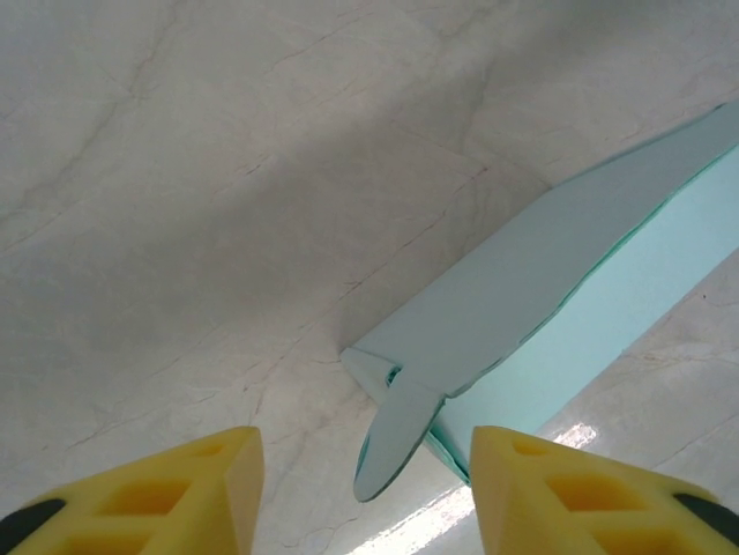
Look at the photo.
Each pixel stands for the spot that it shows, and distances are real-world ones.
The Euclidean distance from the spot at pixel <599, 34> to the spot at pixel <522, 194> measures 12.0 cm.
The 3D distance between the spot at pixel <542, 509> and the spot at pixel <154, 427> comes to 19.8 cm.
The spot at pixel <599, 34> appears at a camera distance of 27.6 cm.
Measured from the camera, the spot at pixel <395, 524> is 22.0 cm away.
